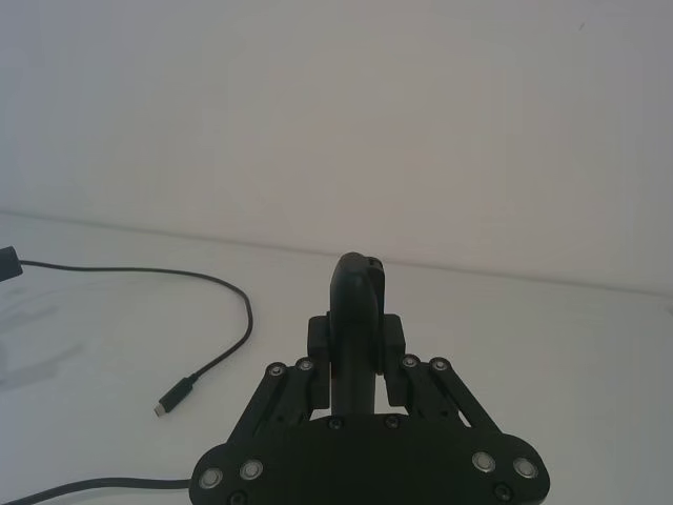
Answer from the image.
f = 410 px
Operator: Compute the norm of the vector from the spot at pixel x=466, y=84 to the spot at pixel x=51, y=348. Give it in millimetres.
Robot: 495
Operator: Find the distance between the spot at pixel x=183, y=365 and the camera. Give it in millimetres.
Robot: 333
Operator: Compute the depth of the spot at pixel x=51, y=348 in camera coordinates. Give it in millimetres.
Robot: 347
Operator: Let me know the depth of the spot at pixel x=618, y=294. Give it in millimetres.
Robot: 440
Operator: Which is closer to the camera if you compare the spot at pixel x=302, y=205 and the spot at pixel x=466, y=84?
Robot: spot at pixel x=466, y=84
